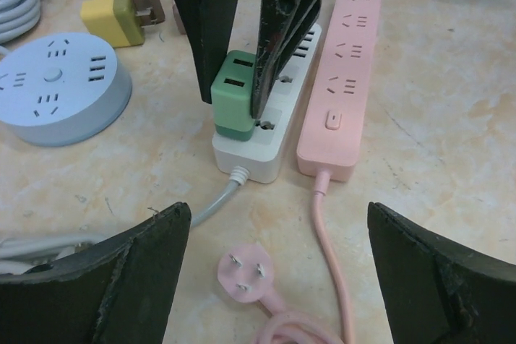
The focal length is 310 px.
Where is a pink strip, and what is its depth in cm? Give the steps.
Position in the image: (334, 91)
Edges: (314, 82), (367, 90)
Span in the image = √((367 - 314)² + (90 - 82)²) = 54 px
Actual span ≈ 4.3 cm
Distance from the camera = focal length × actual span / span in the image = 310 × 4.3 / 54 = 24.7 cm
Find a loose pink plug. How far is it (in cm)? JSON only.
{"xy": [246, 272], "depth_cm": 19.5}
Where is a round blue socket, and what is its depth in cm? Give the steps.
Position in the image: (53, 87)
Edges: (3, 123), (116, 55)
Span in the image = √((116 - 3)² + (123 - 55)²) = 132 px
Actual span ≈ 10.1 cm
Distance from the camera = focal length × actual span / span in the image = 310 × 10.1 / 132 = 23.7 cm
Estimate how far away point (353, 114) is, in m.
0.237
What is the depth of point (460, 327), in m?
0.074
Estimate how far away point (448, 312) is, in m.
0.079
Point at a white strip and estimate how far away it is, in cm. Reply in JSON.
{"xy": [251, 152], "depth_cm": 21.7}
